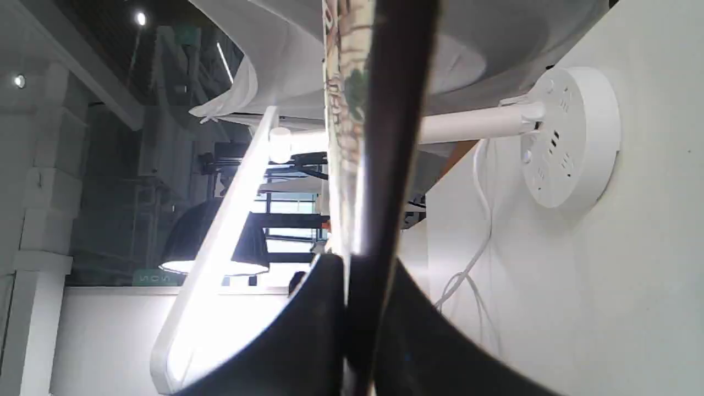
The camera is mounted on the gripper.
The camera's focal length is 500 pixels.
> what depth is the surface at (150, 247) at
475 centimetres.
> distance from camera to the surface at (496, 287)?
75 centimetres.
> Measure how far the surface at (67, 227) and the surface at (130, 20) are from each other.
206 centimetres.
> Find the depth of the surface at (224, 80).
565 centimetres.
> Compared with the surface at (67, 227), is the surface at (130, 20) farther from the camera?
Yes.
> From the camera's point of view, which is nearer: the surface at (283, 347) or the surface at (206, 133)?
The surface at (283, 347).
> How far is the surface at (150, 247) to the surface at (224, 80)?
201 centimetres.
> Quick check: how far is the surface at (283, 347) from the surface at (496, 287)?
72 centimetres.
